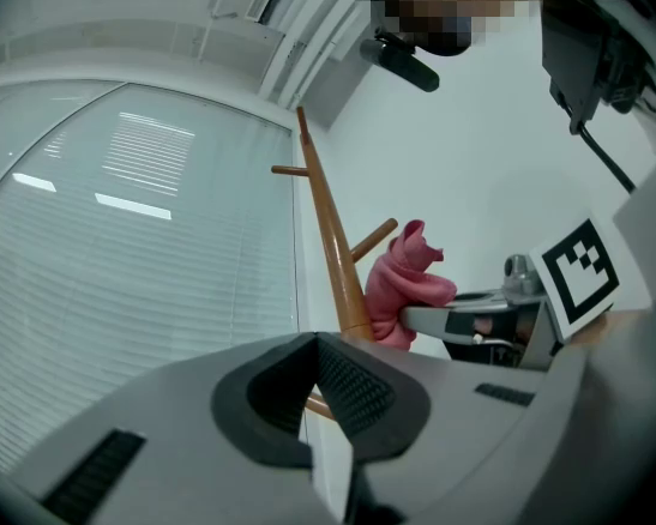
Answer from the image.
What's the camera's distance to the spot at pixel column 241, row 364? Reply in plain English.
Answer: The spot at pixel column 241, row 364 is at a depth of 0.064 metres.
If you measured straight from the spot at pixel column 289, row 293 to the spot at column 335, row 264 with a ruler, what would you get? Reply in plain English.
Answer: The distance from the spot at pixel column 289, row 293 to the spot at column 335, row 264 is 0.282 metres.
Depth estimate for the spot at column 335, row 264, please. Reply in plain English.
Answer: The spot at column 335, row 264 lies at roughly 0.210 metres from the camera.
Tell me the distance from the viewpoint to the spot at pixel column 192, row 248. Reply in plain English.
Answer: In this image, the depth of the spot at pixel column 192, row 248 is roughly 0.368 metres.
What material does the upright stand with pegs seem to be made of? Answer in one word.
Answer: Wood
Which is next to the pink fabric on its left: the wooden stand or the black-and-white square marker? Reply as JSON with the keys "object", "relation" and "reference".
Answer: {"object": "wooden stand", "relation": "next to, on the left", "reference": "pink fabric"}
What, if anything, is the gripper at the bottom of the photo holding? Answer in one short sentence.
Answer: The gripper doesn't appear to be holding anything.
